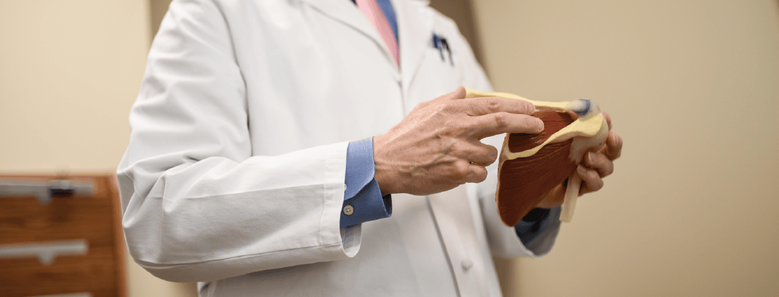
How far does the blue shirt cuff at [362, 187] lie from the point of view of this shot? 496 mm
